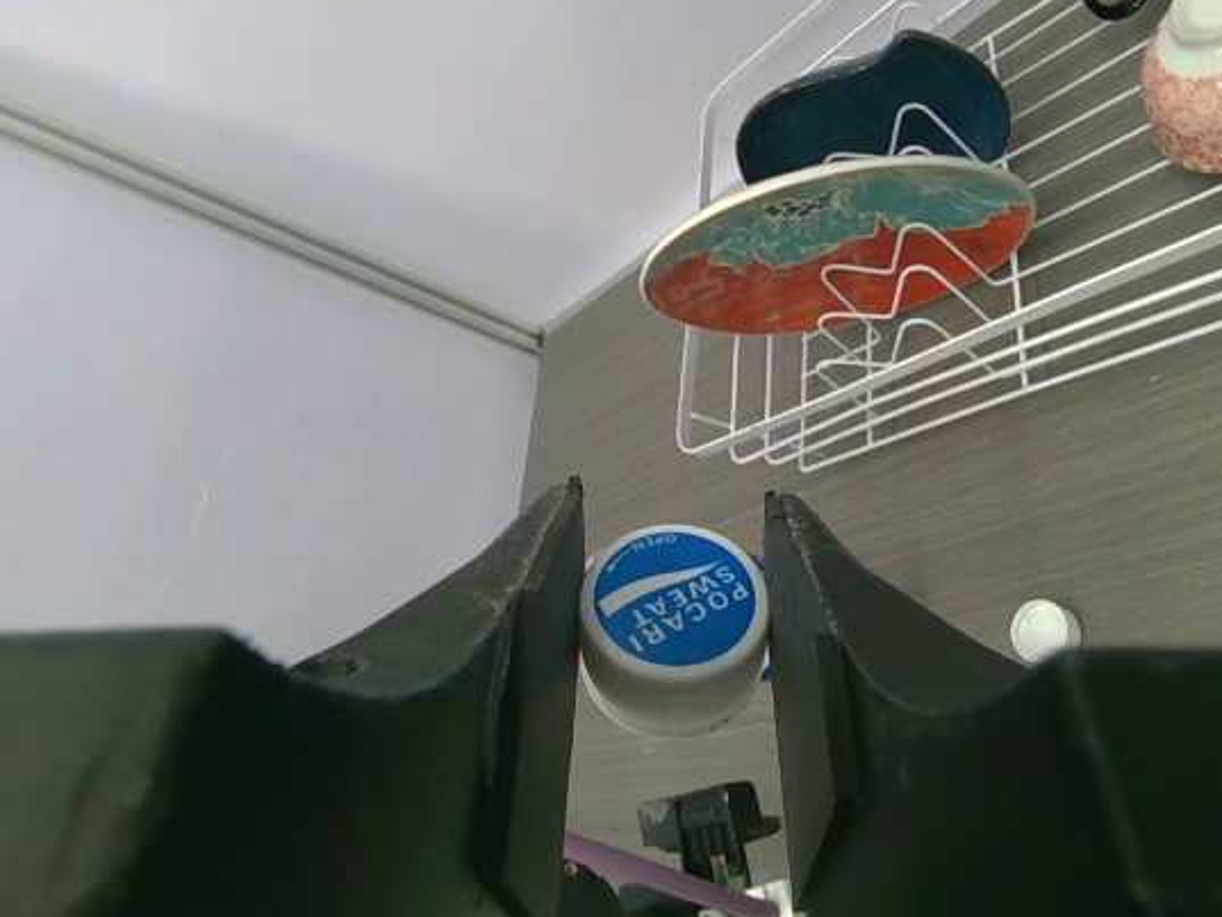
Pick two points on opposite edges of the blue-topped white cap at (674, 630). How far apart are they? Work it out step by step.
Physical size ~ 3.2 cm
Edge pixels: (674, 526), (674, 733)
Apparent size = 733 - 526 = 207 px
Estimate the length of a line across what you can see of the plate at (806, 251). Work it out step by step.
Physical size ~ 20.8 cm
Edge pixels: (643, 286), (1032, 202)
Apparent size = sqrt((1032 - 643)**2 + (286 - 202)**2) = 398 px
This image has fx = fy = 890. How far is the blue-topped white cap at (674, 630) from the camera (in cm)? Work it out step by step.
Depth = focal length * physical size / apparent size = 890 * 3.2 / 207 = 13.8 cm
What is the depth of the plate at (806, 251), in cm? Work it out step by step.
Depth = focal length * physical size / apparent size = 890 * 20.8 / 398 = 46.5 cm
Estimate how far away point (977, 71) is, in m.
0.488
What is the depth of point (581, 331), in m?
0.997
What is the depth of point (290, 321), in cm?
94.8
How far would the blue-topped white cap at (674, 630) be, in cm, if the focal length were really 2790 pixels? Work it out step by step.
Depth = focal length * physical size / apparent size = 2790 * 3.2 / 207 = 43.1 cm
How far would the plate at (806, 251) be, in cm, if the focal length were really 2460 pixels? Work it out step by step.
Depth = focal length * physical size / apparent size = 2460 * 20.8 / 398 = 128.6 cm
